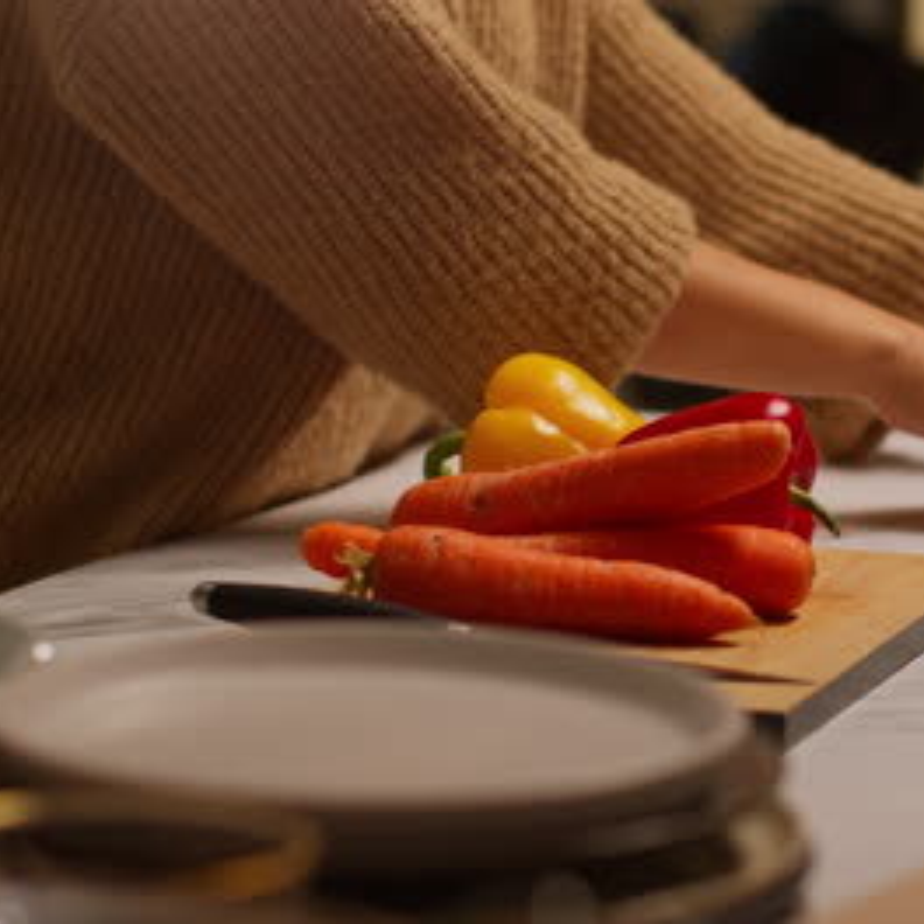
The distance between the lens and the red bell pepper at (771,495) is 151 cm.
Given the carrot at (607,484) and the spot at pixel (467,663), the farther one from the lens is the carrot at (607,484).
Comparing how far the bunch of carrot at (589,540) and the spot at pixel (663,313) are from the camera, the farther is the spot at pixel (663,313).
The spot at pixel (614,477) has a depth from the camera of 146 cm.
